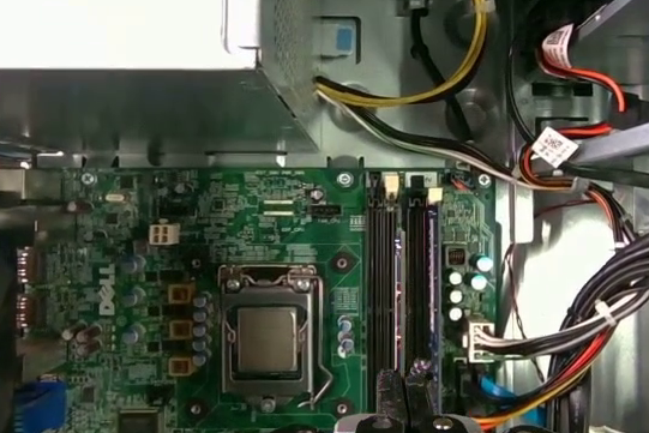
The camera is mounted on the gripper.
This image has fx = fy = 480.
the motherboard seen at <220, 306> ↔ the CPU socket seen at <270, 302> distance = 3 centimeters.
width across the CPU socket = 5 centimeters.
